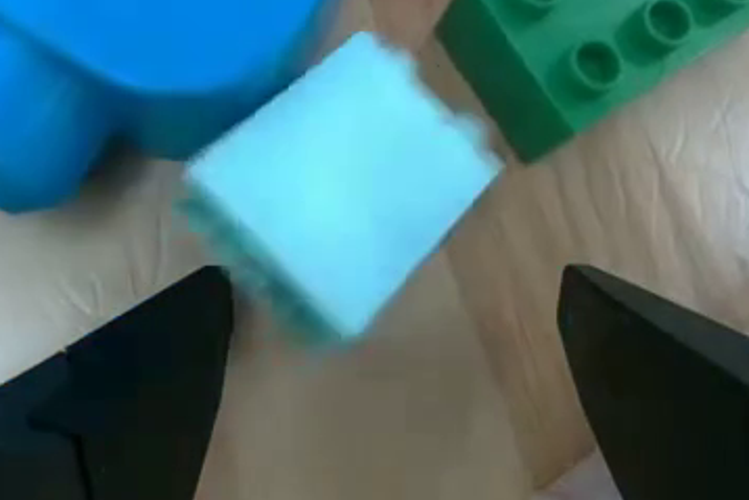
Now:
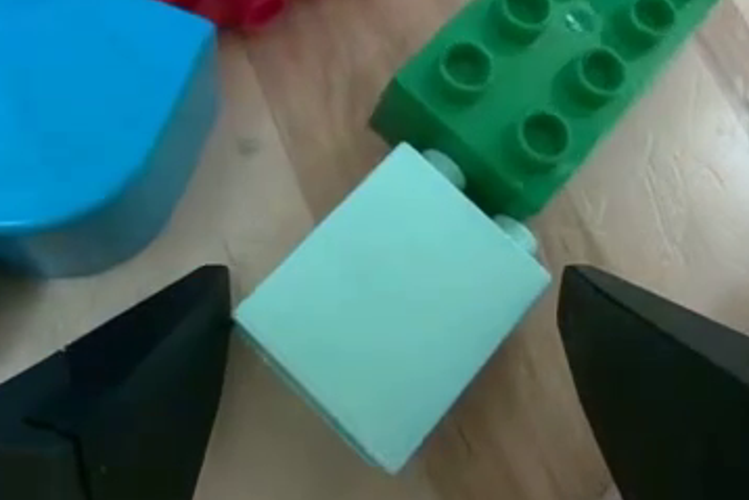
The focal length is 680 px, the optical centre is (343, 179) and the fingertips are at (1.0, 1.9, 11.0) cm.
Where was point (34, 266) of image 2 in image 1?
[158, 140]
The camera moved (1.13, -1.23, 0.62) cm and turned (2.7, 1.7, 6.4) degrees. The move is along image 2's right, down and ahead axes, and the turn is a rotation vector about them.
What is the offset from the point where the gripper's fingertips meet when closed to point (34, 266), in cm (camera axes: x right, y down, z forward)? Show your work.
Same point in image 1: (158, 140)
Lens distortion: small
With the camera's turn undone = (158, 140) rotated by (-2.7, -1.7, -6.4) degrees = (135, 194)
Parallax in x = 135 - 34 = 101 px
Pixels from centre = 135 - 343 = -208 px
Depth = (focal length * move right - pixels from centre * move ahead) / parallax = (680 * 1.13 - (-208) * 0.62) / 101 = (768.4 - (-128.96)) / 101 = 897.36 / 101 = 8.9 cm
Right of the camera = (x - centre x) * depth / focal length = (34 - 343) * 8.9 / 680 = -4.0 cm
Down from the camera = (y - centre y) * depth / focal length = (266 - 179) * 8.9 / 680 = 1.1 cm
Offset = (right, down, depth) - fingertips = (-4.0, 1.1, 8.9) - (1.0, 1.9, 11.0) = (-5.0, -0.8, -2.1) cm
Is that point where the fingertips would close? no
